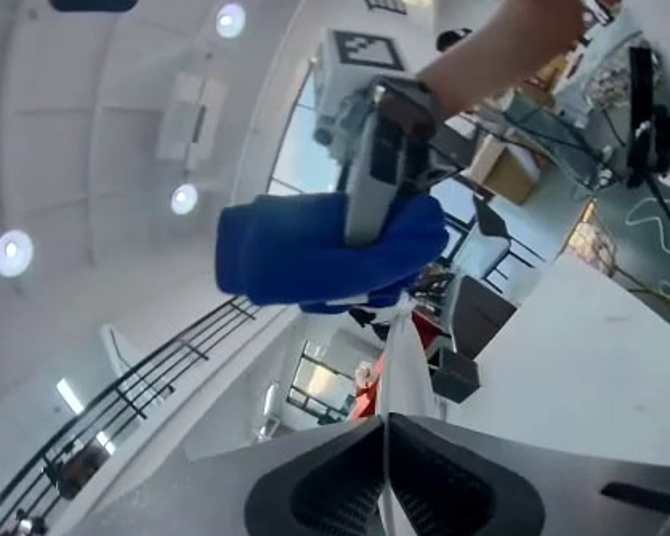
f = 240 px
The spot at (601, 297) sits 25.9 cm from the camera.
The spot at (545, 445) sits 22.6 cm from the camera.
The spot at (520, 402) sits 33.8 cm from the camera.
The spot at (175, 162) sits 438.5 cm from the camera.
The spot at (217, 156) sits 495.8 cm from the camera.
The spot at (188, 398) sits 281.3 cm from the camera.
